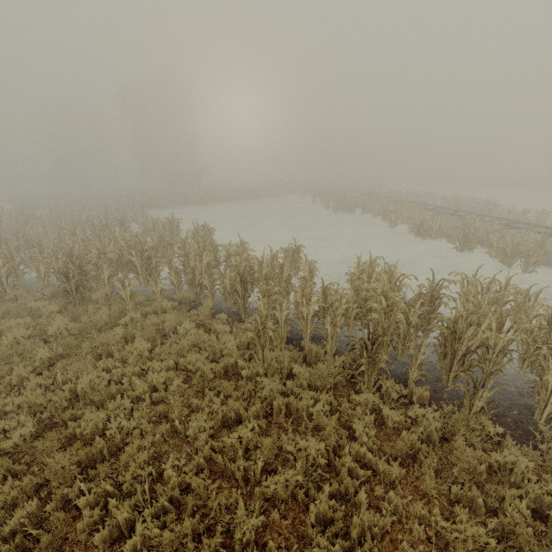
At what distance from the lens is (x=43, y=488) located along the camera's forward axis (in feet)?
14.3

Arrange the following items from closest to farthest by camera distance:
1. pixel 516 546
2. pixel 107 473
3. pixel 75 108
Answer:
1. pixel 516 546
2. pixel 107 473
3. pixel 75 108

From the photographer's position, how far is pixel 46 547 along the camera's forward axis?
3.66m

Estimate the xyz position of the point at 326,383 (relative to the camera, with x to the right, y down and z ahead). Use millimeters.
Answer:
(1079, 2296, 5902)

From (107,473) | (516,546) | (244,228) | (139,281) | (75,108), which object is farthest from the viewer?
(75,108)

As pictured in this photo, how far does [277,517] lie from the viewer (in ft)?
12.5

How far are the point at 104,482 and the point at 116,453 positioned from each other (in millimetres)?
830

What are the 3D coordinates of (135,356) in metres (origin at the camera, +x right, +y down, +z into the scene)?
(-3.34, 1.92, 6.58)

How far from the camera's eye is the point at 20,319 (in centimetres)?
822

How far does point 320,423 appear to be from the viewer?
5.02 meters

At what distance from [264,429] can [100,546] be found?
2644mm

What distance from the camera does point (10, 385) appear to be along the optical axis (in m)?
6.20

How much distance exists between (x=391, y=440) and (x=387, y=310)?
106 inches

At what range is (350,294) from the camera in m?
8.02

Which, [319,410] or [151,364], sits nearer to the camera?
[319,410]

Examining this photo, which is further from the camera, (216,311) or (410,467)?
(216,311)

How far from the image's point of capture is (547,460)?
4.45 meters

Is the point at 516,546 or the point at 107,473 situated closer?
the point at 516,546

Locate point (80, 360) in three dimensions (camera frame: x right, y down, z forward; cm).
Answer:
(-492, 214, 696)

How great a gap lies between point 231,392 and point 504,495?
463cm
